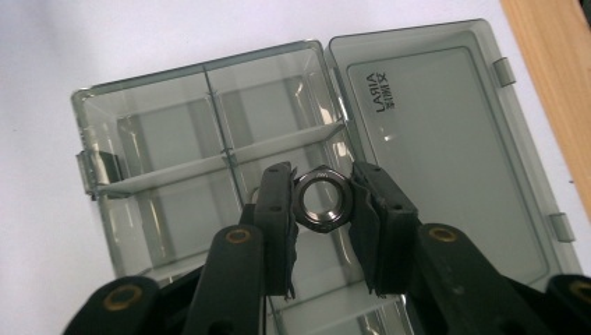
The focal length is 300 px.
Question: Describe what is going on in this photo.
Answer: A black two-fingered gripper holds a metal hex nut above an open, clear plastic box divided into compartments. The box's lid is swung open to the right, and the box rests on a white surface with a strip of wood-coloured surface at the upper right.

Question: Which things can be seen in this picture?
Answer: A black gripper, a metal hex nut, a clear divided plastic box with its lid open, a white surface and a wood-coloured strip are in view.

Question: Please tell me the depth of the flat-lying lid at pixel (445, 140) as seen from the camera. (in inches) Roughly is fine. Digits only.
Answer: 8

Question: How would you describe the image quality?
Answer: Slightly soft and grainy, with muted lighting

Question: For this photo, is the dark hex nut at pixel (321, 200) or the spot at pixel (428, 18) closer to the camera?
Answer: dark hex nut at pixel (321, 200)

Question: how far away is the dark hex nut at pixel (321, 200) from the flat-lying lid at pixel (445, 140)
(in inches) Roughly is fine. Digits only.
Answer: 4

